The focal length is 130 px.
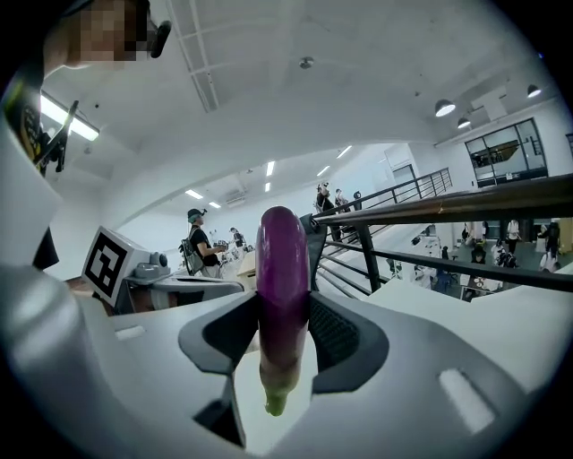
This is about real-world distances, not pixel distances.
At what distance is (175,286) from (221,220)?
18.922ft

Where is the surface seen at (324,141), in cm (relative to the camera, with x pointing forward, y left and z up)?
(230.7, -74.4, 166.2)

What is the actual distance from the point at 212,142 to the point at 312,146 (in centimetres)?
177.4

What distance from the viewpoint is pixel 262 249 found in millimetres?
98

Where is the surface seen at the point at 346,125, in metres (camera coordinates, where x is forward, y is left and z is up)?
(2.327, -1.288, 2.141)

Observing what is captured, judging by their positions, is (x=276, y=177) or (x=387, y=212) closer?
(x=387, y=212)

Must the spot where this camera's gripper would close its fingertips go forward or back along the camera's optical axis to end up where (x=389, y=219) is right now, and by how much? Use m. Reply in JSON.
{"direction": "forward", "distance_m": 0.372}

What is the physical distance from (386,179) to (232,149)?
217.05 inches

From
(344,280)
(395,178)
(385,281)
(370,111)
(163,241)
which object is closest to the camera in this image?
(385,281)

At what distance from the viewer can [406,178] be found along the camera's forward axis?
156.48 inches

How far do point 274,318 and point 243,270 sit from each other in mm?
1391

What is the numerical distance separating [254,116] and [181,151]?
139.8cm

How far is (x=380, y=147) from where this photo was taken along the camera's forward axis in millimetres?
4318

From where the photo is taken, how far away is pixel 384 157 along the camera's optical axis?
4.294m

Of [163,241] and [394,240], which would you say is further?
[163,241]

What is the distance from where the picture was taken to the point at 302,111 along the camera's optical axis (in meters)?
2.083

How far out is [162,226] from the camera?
3.486 meters

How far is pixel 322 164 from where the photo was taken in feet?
18.250

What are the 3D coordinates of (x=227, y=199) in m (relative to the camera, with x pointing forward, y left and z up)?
(4.962, 2.267, 1.073)

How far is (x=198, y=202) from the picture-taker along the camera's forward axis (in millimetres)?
4788

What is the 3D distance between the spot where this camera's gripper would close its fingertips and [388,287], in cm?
48.7

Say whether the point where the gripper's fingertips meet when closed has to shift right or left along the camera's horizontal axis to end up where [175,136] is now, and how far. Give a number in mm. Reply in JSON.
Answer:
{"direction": "left", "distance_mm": 1906}

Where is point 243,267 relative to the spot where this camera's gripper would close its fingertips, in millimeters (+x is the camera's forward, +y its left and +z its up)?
(1342, 467, -404)

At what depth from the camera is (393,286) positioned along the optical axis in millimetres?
377

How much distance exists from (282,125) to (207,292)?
2712mm

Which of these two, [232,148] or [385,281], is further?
[232,148]

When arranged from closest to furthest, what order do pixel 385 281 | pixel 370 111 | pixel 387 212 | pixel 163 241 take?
pixel 387 212
pixel 385 281
pixel 370 111
pixel 163 241
